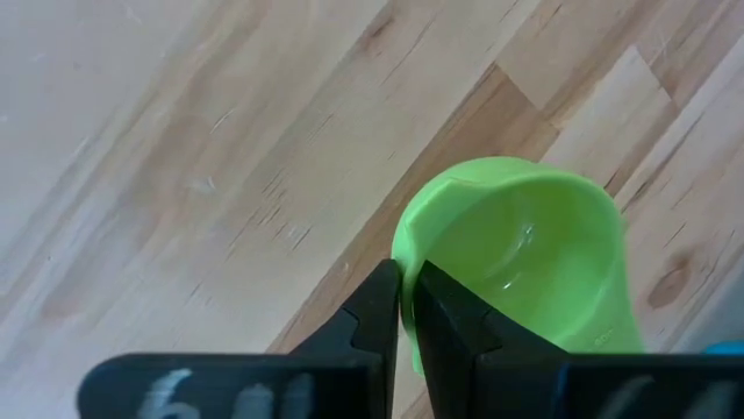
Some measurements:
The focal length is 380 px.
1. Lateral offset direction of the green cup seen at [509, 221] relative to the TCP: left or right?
right
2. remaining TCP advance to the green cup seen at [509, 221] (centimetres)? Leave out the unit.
1.6
